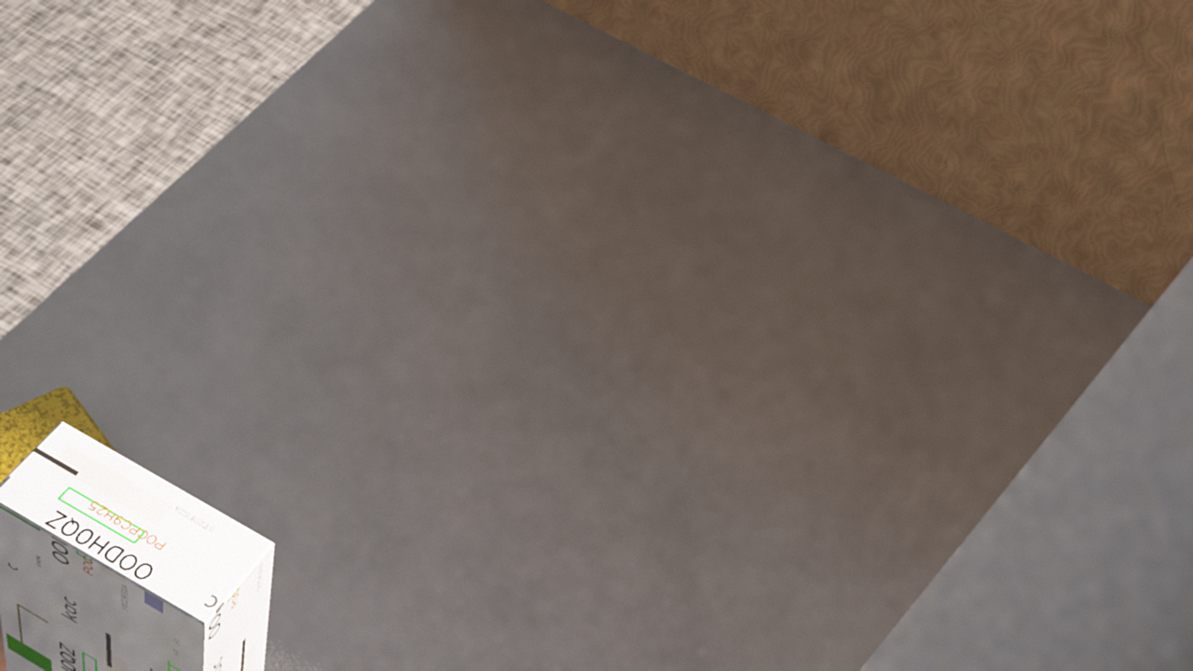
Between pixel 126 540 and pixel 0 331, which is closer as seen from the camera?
pixel 126 540

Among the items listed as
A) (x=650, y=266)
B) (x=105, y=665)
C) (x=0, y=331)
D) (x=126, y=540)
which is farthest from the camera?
(x=0, y=331)

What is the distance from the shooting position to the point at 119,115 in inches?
90.41

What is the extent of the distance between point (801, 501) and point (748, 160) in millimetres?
236

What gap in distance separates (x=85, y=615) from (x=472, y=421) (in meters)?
0.294

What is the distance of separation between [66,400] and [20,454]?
0.115ft

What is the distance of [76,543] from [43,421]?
0.754ft

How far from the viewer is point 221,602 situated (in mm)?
595

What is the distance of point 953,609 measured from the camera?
0.337 meters

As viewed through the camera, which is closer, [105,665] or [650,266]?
[105,665]

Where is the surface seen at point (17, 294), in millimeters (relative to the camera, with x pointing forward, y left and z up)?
(2086, 656, 46)

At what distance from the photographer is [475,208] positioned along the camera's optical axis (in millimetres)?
985

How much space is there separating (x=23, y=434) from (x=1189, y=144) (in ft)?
1.948

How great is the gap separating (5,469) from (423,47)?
1.247 feet

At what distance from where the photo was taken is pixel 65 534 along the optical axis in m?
0.601

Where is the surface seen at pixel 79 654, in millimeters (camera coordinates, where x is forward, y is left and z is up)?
(649, 182, -112)

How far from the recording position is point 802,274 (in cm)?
99.7

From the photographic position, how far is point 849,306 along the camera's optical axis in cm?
98.8

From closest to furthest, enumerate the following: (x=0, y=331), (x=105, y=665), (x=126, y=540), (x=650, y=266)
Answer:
(x=126, y=540) < (x=105, y=665) < (x=650, y=266) < (x=0, y=331)

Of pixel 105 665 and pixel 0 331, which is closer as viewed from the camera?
pixel 105 665

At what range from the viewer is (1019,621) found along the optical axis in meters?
0.314

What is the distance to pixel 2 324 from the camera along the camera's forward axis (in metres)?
2.055

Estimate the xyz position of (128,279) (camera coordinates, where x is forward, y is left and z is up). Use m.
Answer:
(0.911, 0.231, 0.028)
